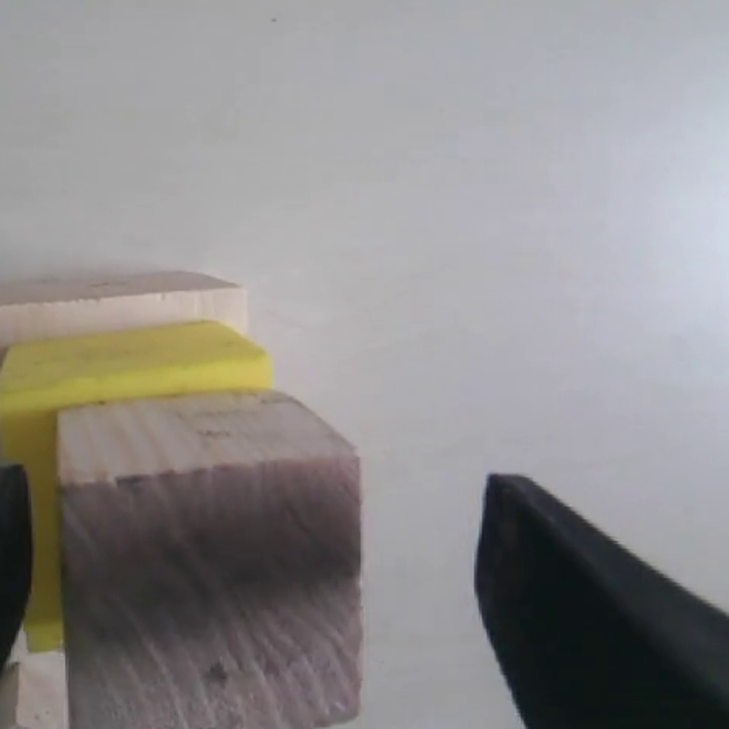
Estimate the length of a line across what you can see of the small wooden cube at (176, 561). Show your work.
Physical span ≈ 5.0 cm
Opposite edges: (64, 563), (359, 560)
Apparent span = √((359 − 64)² + (563 − 560)²) = 295 px
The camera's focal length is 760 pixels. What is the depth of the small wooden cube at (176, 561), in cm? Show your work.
Distance from the camera = focal length × physical span / apparent span = 760 × 5.0 / 295 = 12.9 cm
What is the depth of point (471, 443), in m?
0.352
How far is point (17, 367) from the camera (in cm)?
18.2
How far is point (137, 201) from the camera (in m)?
0.300
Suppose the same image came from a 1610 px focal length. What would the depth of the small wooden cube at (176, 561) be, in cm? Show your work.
Distance from the camera = focal length × physical span / apparent span = 1610 × 5.0 / 295 = 27.3 cm
